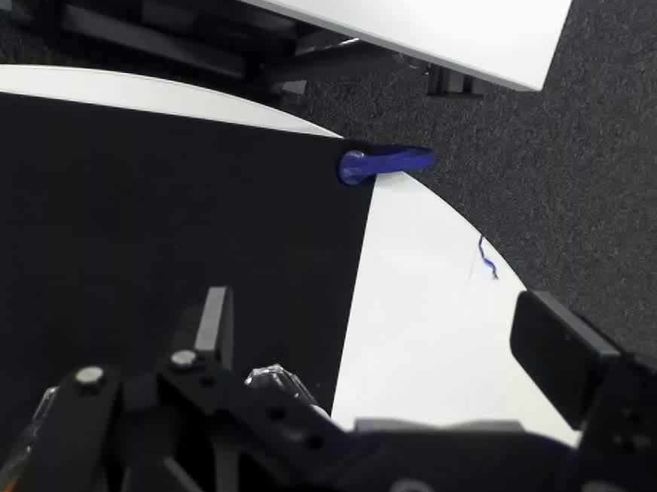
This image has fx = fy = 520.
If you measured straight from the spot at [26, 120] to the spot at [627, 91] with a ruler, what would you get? 1.535 metres.
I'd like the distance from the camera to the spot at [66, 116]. 0.358 metres.
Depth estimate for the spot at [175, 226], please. 0.408 metres.
